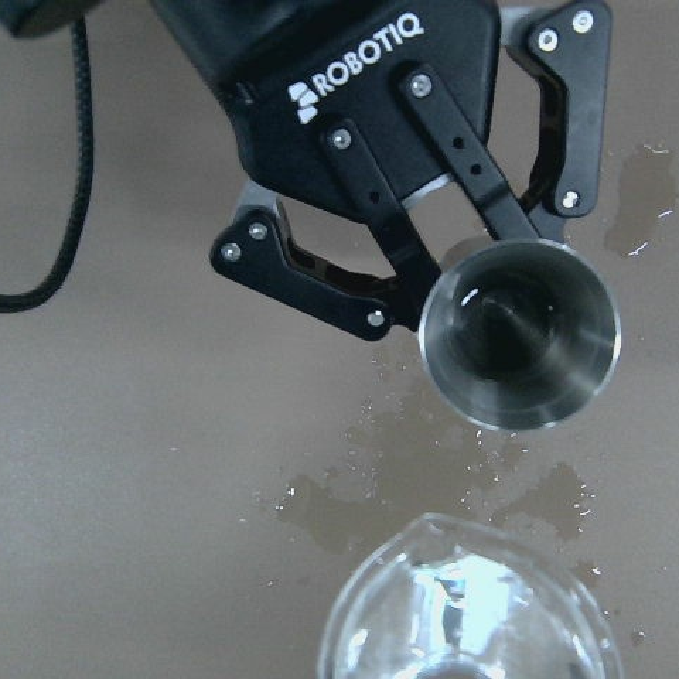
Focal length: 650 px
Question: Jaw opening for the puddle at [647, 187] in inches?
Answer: about 1.2 in

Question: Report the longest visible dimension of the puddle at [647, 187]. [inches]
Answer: about 2.5 in

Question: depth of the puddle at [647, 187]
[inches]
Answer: about 14.1 in

